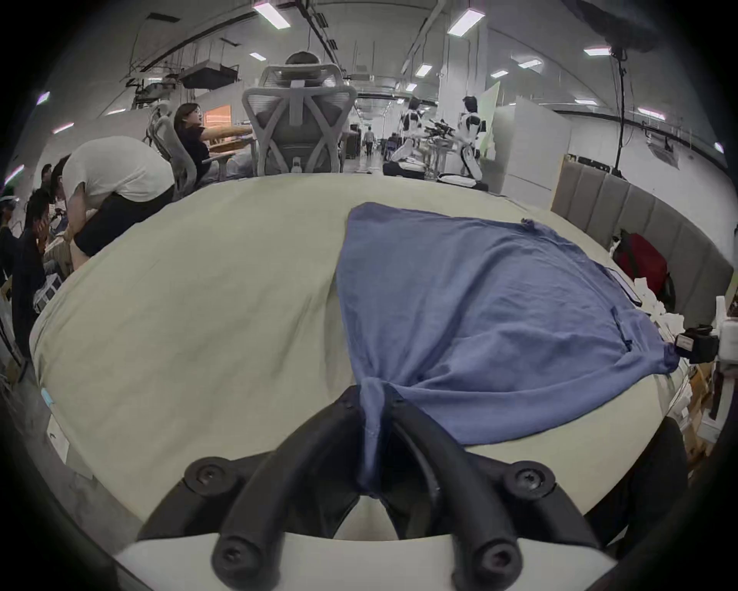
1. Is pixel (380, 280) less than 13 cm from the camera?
No
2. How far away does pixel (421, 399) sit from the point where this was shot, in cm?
13.9 cm
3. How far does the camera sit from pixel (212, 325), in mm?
176 mm
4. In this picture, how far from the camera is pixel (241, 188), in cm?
69.7 cm
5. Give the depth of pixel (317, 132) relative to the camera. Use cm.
83.1 cm
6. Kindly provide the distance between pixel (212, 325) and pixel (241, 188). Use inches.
30.5 in
